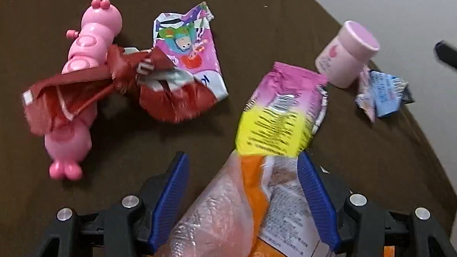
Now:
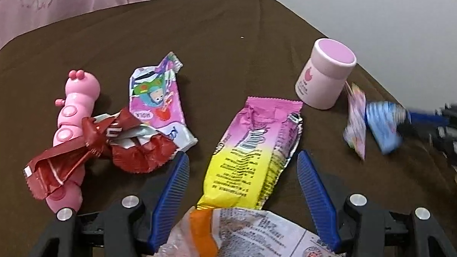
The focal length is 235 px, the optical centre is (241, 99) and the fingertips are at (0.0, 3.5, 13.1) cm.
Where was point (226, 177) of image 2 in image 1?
[261, 135]
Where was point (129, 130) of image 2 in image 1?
[160, 71]
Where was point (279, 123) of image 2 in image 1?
[309, 91]
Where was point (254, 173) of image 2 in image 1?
[290, 133]
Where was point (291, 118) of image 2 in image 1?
[318, 89]
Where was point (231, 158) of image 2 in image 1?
[264, 116]
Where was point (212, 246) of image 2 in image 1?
[263, 199]
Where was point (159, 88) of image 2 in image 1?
[186, 36]
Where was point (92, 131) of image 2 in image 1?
[121, 62]
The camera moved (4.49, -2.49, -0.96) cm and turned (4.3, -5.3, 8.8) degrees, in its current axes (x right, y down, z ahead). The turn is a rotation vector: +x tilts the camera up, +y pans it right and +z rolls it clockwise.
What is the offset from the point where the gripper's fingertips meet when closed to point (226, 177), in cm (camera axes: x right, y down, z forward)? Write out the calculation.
In image 1: (261, 135)
Lens distortion: small
Corrected for the turn = (261, 135) rotated by (-4.3, 5.3, -8.8) degrees = (290, 149)
Parallax in x = 290 − 226 = 64 px
Pixels from centre = 290 − 241 = 49 px
Depth = (focal length × move right − pixels from centre × move ahead) ÷ parallax = (235 × 4.49 − 49 × (-0.96)) ÷ 64 = (1055.15 − (-47.04)) ÷ 64 = 1102.19 ÷ 64 = 17.2 cm
Right of the camera ≈ -1.2 cm
Down from the camera ≈ 6.0 cm
Offset = (right, down, depth) − fingertips = (-1.2, 6.0, 17.2) − (0.0, 3.5, 13.1) = (-1.2, 2.5, 4.1) cm
If I closed now, would that point be between the fingertips? no
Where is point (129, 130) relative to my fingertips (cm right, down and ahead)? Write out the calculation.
In image 1: (160, 71)
Lens distortion: too large to triangulate
Depth by eye ≈ 16.7 cm
Right of the camera ≈ -8.7 cm
Down from the camera ≈ 2.4 cm
Offset = (right, down, depth) − fingertips = (-8.7, 2.4, 16.7) − (0.0, 3.5, 13.1) = (-8.7, -1.1, 3.6) cm
If I closed now, would that point be between the fingertips? no
